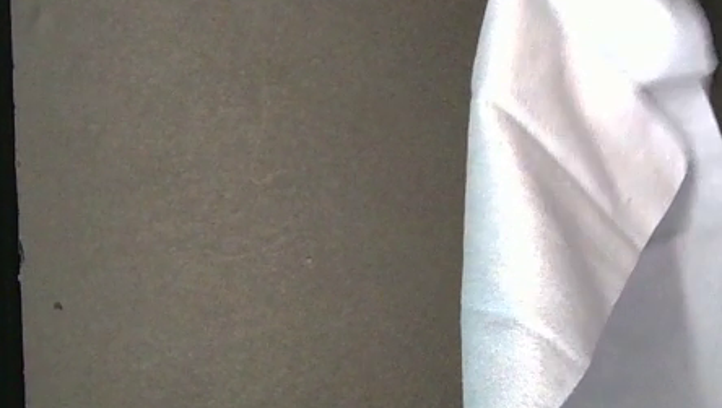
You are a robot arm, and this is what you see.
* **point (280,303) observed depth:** 207 millimeters
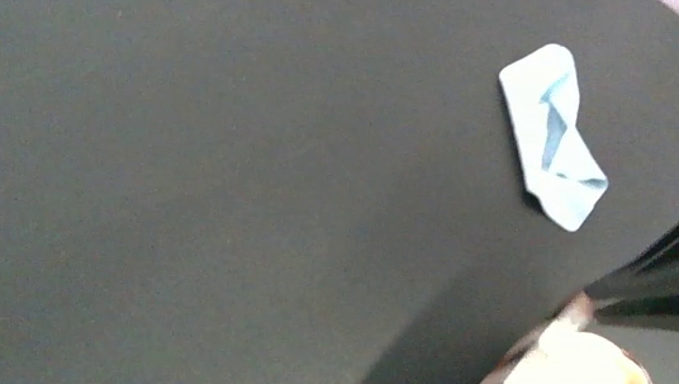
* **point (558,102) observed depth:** 441 millimeters
